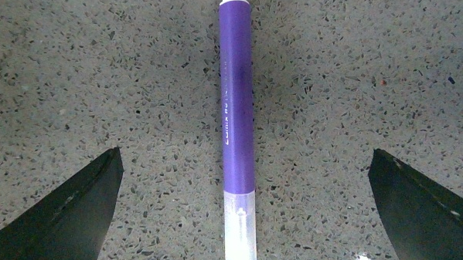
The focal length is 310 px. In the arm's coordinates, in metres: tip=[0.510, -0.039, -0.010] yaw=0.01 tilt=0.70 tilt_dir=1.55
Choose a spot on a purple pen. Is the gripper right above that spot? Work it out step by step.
Purple pen: pixel (240, 245)
Where the gripper would land: (229, 158)
Offset right in the image ≈ 0.007 m
Offset up in the image ≈ -0.042 m
Image right, in the arm's axes = (cos(yaw), sin(yaw)) = (cos(0.01), sin(0.01)) = (1.000, 0.010)
Image up, in the arm's axes = (-sin(yaw), cos(yaw)) = (-0.010, 1.000)
Move = offset right · image right + offset up · image up = 0.007 · (1.000, 0.010) + (-0.042) · (-0.010, 1.000) = (0.007, -0.042) m
New position = tip + move = (0.510, -0.039) + (0.007, -0.042) = (0.517, -0.081) m
Distance to move = √(0.007² + (-0.042)²) = 0.043 m
Lined up (within 0.02 m)? 0.043 ≥ 0.02, so no
